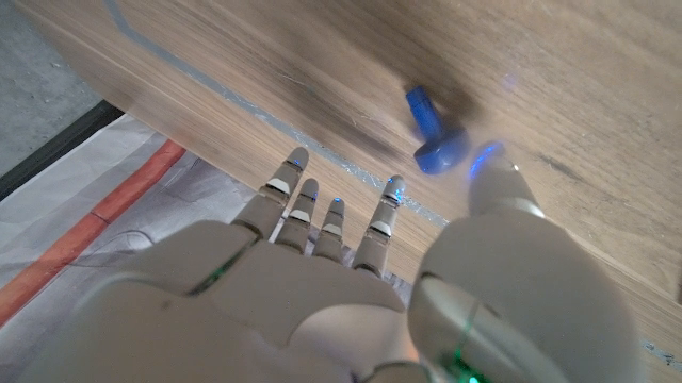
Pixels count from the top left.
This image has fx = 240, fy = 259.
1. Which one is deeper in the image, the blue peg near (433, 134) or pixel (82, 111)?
Pixel (82, 111)
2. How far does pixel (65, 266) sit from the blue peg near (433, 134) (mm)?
546 millimeters
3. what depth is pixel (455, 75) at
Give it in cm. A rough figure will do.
13 centimeters
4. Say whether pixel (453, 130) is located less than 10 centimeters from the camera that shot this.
No
